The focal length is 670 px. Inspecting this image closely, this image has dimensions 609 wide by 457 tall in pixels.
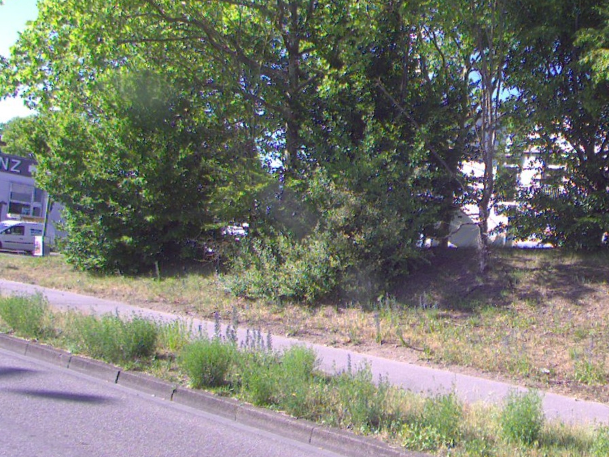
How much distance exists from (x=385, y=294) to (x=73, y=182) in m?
9.33

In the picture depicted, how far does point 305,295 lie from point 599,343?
6.18 metres

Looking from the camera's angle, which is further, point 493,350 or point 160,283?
point 160,283

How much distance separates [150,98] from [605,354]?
44.2 ft

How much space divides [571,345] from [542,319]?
125 centimetres

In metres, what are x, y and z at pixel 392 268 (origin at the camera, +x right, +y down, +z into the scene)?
(1.89, 0.81, 14.38)

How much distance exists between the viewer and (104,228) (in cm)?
1804

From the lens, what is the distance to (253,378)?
7.35 m

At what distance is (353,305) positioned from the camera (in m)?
13.7

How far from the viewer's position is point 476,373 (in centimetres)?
977

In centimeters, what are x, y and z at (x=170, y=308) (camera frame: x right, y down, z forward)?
(-276, 165, 1493)

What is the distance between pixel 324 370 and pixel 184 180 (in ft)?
35.8

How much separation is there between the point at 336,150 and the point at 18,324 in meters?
7.50

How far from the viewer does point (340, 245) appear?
1379 centimetres

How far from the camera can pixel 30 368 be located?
8.74 m

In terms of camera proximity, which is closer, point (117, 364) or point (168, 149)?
point (117, 364)

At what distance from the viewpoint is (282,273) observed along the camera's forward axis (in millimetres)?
14515

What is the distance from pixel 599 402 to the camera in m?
8.34

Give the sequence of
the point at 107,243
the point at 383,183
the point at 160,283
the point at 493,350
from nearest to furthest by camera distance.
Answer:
1. the point at 493,350
2. the point at 383,183
3. the point at 160,283
4. the point at 107,243

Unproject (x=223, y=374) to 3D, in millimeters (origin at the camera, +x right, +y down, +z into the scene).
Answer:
(-872, 1556, 7625)

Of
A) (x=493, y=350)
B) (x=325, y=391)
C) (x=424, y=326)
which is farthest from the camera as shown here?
(x=424, y=326)

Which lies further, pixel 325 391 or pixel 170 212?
pixel 170 212

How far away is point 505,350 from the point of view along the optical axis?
32.4 feet
